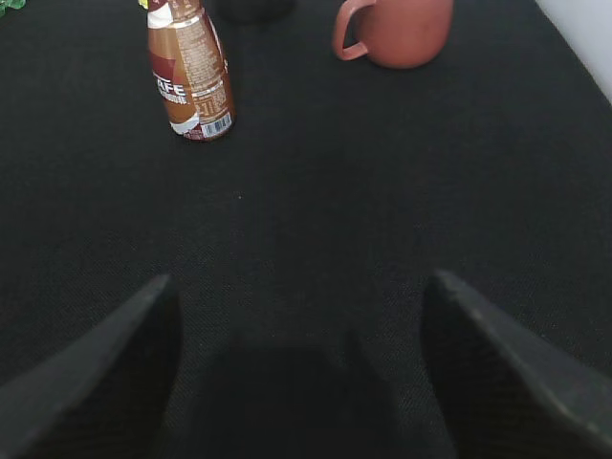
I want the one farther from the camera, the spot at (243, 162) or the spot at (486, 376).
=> the spot at (243, 162)
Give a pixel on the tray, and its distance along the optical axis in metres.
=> can't see any tray
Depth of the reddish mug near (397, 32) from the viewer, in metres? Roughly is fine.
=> ~0.33 metres
